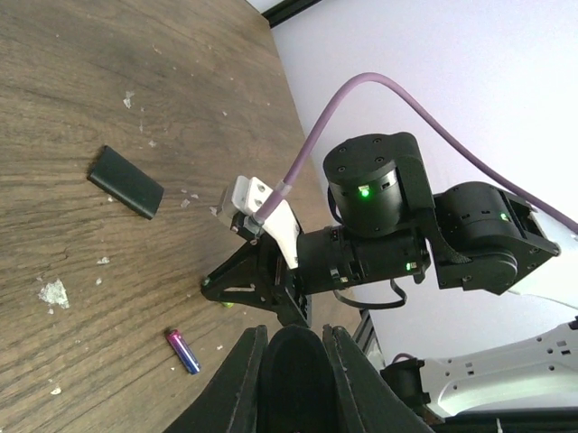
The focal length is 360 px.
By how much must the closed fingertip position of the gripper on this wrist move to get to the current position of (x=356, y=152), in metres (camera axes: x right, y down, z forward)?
(0.046, -0.084, 0.166)

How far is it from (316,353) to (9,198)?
0.24 meters

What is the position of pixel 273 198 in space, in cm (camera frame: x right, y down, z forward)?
(-1.5, -1.6, 27.0)

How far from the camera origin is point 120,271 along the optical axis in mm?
278

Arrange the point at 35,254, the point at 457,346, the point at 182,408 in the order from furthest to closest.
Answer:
the point at 457,346 → the point at 182,408 → the point at 35,254

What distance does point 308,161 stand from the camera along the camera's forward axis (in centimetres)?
76.5

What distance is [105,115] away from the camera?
0.31 meters

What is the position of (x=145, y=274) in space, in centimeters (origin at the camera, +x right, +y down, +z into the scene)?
(-12.4, 4.7, 29.9)

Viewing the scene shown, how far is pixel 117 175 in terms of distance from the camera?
0.29 metres

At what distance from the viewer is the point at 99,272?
261 mm

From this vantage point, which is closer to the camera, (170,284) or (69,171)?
(69,171)

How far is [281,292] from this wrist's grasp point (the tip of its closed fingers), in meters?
0.19

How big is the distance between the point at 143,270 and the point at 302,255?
0.444ft

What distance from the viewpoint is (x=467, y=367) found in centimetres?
45.9

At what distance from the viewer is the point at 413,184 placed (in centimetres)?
25.0

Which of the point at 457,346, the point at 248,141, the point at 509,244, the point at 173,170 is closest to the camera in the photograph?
the point at 509,244

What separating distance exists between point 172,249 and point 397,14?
70.6 centimetres

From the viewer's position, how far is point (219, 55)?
53.6 cm

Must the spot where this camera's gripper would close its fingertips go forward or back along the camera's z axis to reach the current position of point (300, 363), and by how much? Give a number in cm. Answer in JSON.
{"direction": "back", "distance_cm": 2.3}

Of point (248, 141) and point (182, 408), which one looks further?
point (248, 141)

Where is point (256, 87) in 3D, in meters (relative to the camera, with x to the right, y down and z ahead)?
(-0.065, -0.236, 0.627)

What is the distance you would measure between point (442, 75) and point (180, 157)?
23.57 inches

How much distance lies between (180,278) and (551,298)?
32.8 cm

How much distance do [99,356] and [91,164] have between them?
0.15 meters

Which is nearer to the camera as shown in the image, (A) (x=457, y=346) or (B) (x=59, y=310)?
(B) (x=59, y=310)

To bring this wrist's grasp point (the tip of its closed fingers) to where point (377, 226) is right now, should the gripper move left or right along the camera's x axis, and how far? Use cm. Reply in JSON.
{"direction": "right", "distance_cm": 6.3}

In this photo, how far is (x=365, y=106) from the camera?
2.601 ft
